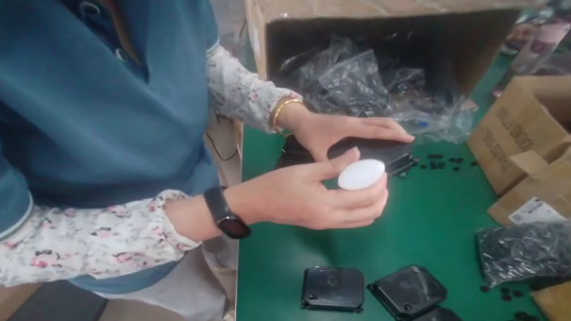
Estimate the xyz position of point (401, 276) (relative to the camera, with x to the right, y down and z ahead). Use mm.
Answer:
(176, 227, 402)

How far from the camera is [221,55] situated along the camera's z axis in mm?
496

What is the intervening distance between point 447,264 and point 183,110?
495 millimetres

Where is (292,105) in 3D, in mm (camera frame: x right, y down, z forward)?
(10, -90, 442)

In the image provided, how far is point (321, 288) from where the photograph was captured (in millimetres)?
395

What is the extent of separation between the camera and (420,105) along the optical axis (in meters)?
0.842

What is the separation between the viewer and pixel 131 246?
0.228 metres

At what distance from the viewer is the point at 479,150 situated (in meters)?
0.683

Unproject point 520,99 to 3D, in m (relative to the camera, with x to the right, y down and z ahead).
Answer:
(0.425, -0.142, 0.582)

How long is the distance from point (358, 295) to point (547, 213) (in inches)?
13.73

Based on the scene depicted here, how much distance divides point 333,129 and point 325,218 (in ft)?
0.670

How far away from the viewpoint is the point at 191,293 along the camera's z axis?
62.1 cm

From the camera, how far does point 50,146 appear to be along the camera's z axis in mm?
239

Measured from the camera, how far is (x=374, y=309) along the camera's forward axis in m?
0.386

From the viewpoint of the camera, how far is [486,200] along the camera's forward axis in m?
0.584
